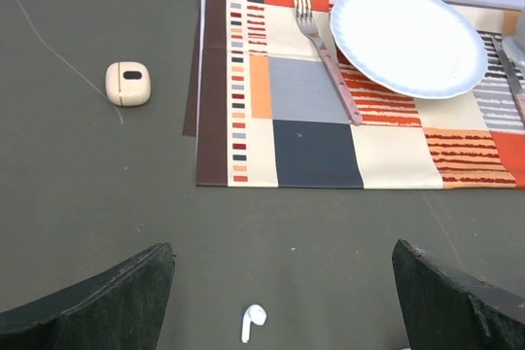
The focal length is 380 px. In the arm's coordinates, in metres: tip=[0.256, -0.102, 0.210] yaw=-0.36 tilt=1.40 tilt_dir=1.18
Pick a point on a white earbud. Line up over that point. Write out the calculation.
White earbud: pixel (256, 314)
Going straight down, the gripper lands at: (241, 340)
Error right in the image ~ 0.010 m
Error up in the image ~ 0.020 m
Image right, in the arm's axes = (cos(yaw), sin(yaw)) = (cos(-0.36), sin(-0.36)) = (0.936, -0.352)
Image up, in the arm's axes = (-sin(yaw), cos(yaw)) = (0.352, 0.936)
Move = error right * image right + error up * image up = 0.010 * (0.936, -0.352) + 0.020 * (0.352, 0.936) = (0.016, 0.015) m
Target = tip + move = (0.256, -0.102) + (0.016, 0.015) = (0.272, -0.087) m
Length of the move = sqrt(0.016**2 + 0.015**2) = 0.022 m
Lined up before the move (within 0.02 m)? 0.022 >= 0.02, so no
